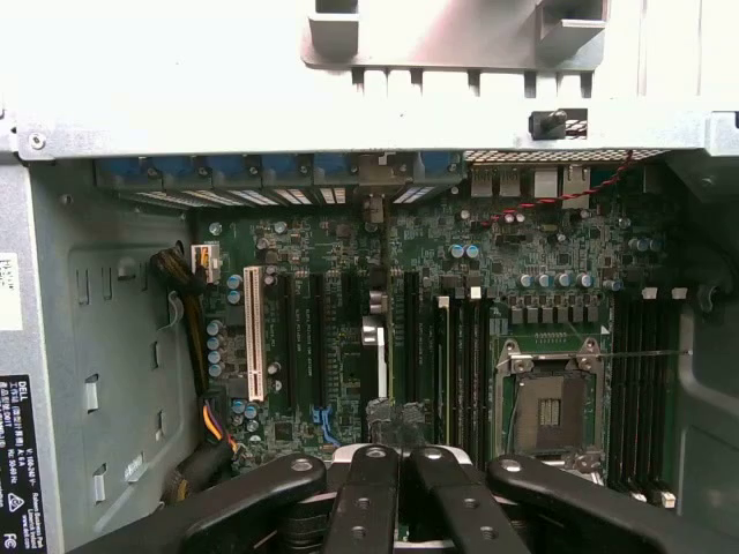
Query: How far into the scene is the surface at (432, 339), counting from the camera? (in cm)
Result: 30.3 cm
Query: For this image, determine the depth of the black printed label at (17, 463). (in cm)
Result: 15.4 cm
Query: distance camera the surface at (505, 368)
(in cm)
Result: 30.7 cm
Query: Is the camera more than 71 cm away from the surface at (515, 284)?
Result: No
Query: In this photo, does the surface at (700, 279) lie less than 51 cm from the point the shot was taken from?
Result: Yes
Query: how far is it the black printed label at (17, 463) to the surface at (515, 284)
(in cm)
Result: 27.2 cm
